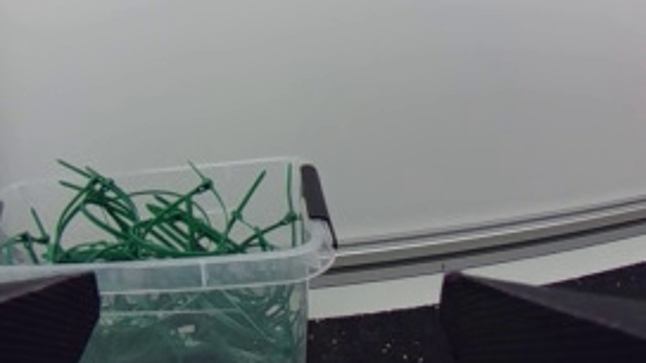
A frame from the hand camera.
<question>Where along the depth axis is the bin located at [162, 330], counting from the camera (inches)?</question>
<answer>I'd estimate 12.2 inches.</answer>
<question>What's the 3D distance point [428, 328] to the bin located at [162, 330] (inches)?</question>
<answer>That's roughly 10.4 inches.</answer>
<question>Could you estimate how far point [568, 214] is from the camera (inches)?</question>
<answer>About 24.8 inches.</answer>
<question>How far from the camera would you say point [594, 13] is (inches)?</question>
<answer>About 22.6 inches.</answer>
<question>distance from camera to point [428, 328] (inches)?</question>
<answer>It's roughly 19.0 inches from the lens.</answer>
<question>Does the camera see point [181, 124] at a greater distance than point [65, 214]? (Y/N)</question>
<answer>Y</answer>
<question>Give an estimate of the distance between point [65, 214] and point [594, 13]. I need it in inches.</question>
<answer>That's roughly 24.1 inches.</answer>
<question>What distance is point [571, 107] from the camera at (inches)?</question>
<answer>Point [571, 107] sits about 24.0 inches away.</answer>
